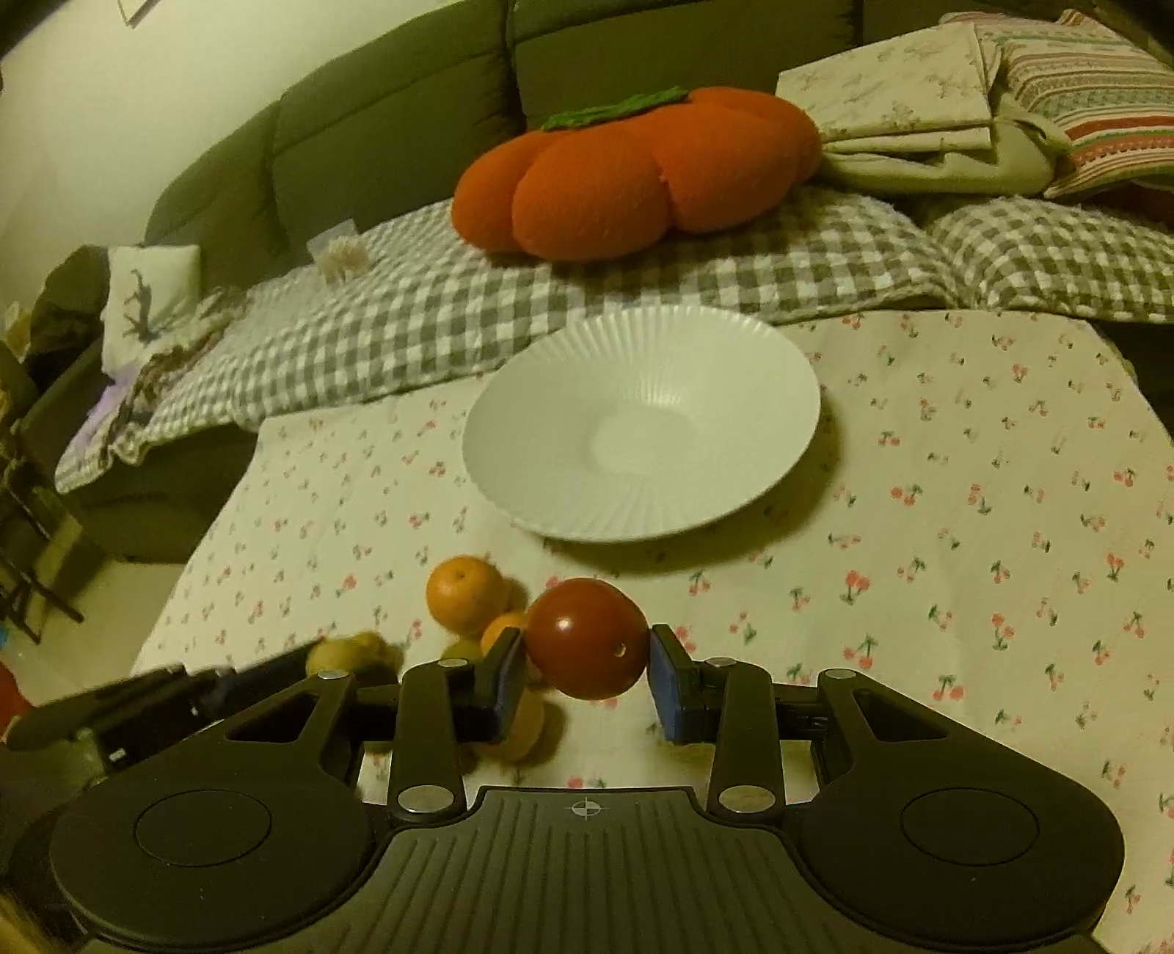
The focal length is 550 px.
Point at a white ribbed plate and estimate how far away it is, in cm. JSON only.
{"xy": [642, 422], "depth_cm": 34.1}
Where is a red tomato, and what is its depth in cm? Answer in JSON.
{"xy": [585, 634], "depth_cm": 12.6}
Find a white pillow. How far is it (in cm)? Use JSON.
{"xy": [152, 282], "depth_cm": 89.4}
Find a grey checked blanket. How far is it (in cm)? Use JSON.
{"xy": [434, 312], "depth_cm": 45.5}
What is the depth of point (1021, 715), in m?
0.16
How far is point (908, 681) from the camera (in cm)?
18.9
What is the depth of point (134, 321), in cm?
92.3
